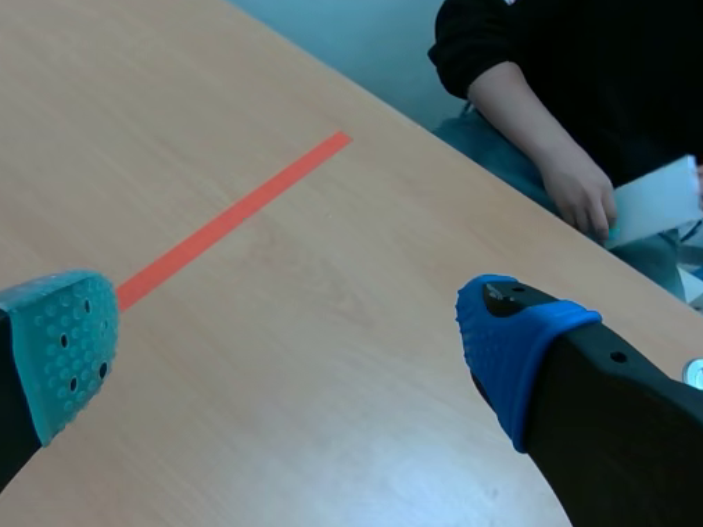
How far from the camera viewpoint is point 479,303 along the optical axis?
123 millimetres

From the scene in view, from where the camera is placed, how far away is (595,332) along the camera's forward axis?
95mm

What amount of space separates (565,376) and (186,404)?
339 millimetres

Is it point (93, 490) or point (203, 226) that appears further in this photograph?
point (203, 226)

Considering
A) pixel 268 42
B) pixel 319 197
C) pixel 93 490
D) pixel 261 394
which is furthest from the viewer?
pixel 268 42

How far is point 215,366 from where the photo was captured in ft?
1.336

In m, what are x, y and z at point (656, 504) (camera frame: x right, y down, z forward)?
(0.042, 0.033, 0.073)

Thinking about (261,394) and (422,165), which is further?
(422,165)

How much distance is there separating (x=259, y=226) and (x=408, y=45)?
0.736 metres

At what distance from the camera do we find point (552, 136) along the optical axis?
78.8 centimetres

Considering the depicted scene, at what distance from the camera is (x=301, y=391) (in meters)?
0.415

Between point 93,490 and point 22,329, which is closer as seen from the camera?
point 22,329

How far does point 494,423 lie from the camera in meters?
0.445

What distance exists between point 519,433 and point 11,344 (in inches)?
3.88

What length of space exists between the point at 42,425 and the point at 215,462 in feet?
0.923

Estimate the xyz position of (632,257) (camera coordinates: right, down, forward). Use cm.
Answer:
(45.0, -1.0, 87.2)

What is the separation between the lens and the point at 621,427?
0.262ft

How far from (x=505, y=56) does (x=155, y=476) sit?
72.7 cm

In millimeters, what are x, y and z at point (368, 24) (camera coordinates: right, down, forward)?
(32, -472, 1083)

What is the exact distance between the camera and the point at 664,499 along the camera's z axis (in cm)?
7.2

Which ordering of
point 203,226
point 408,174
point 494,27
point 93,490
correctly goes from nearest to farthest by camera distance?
point 93,490 → point 203,226 → point 408,174 → point 494,27

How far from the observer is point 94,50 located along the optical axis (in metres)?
0.586

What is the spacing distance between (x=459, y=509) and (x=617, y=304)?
30.6 cm
